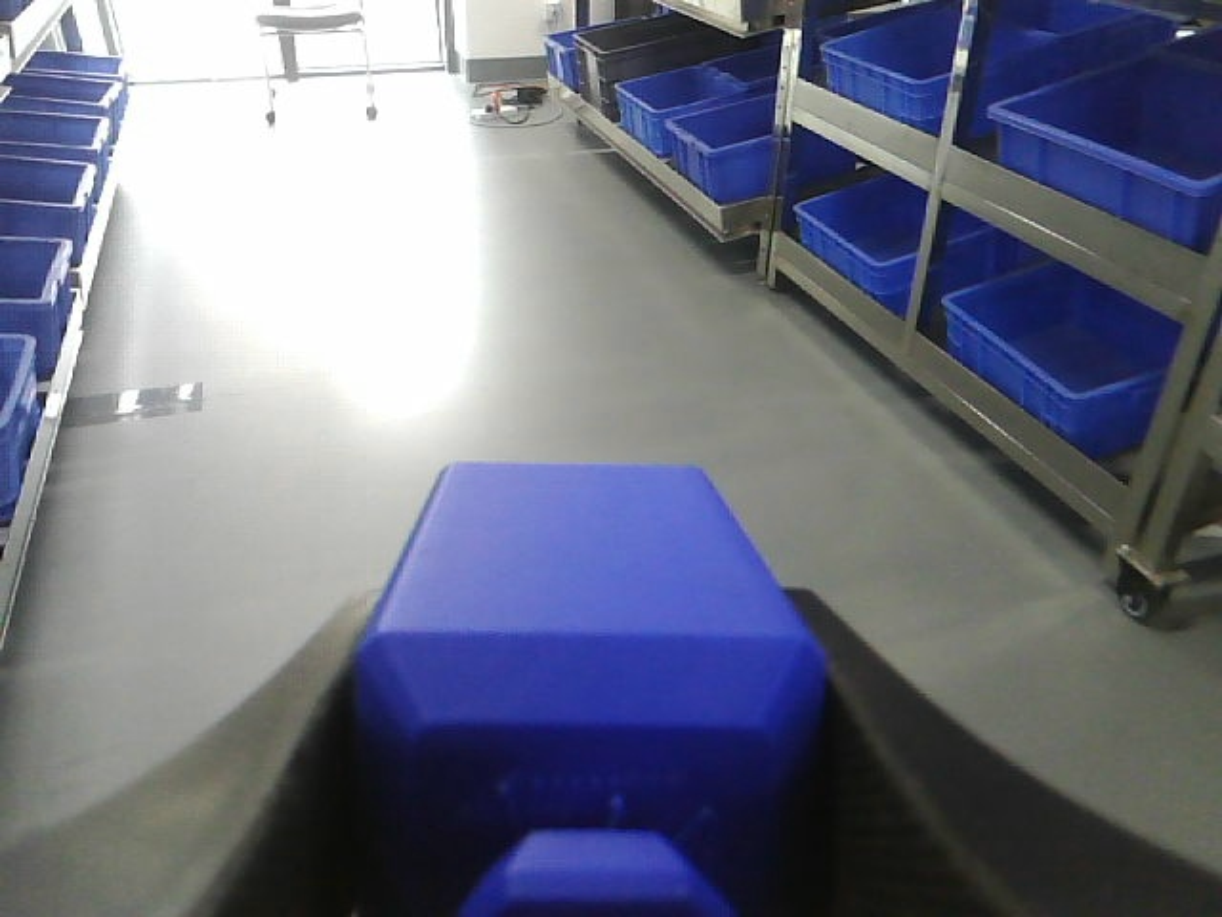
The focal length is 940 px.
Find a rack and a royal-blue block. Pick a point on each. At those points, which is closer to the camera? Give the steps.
Rack: at (1062, 234), depth ≈ 159.2 cm
Royal-blue block: at (583, 650), depth ≈ 8.8 cm
Depths: 8.8 < 159.2
Closer: royal-blue block
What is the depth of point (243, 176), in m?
3.612
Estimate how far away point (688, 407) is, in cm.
211.1
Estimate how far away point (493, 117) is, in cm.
429.8
